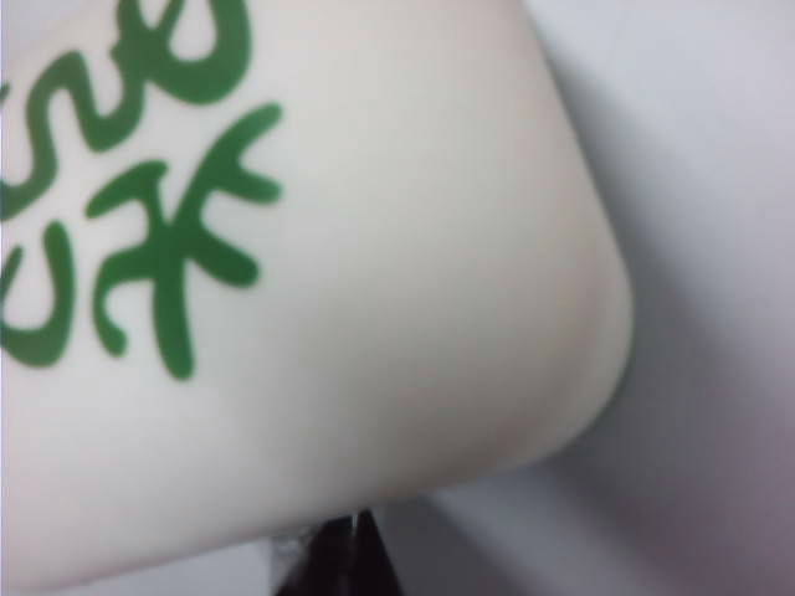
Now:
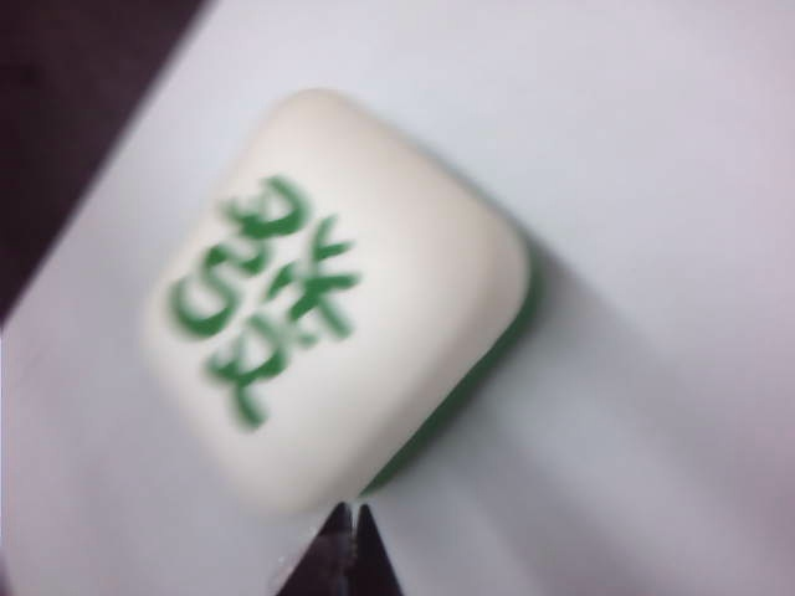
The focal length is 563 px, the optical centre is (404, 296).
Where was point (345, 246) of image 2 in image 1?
moved
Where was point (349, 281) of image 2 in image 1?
moved
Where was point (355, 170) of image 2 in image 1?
out of view
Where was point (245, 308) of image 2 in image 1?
moved
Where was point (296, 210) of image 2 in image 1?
moved
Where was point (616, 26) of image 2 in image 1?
out of view
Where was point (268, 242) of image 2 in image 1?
moved
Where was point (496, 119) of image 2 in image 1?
out of view
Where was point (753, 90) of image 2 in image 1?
out of view
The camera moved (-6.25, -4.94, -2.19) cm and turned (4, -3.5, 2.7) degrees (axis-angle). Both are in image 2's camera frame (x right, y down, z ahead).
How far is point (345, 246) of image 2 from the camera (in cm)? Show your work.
In image 1: it moved, so can't triangulate
Depth ≈ 12.7 cm
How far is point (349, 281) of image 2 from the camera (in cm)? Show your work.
In image 1: it moved, so can't triangulate
Depth ≈ 12.6 cm
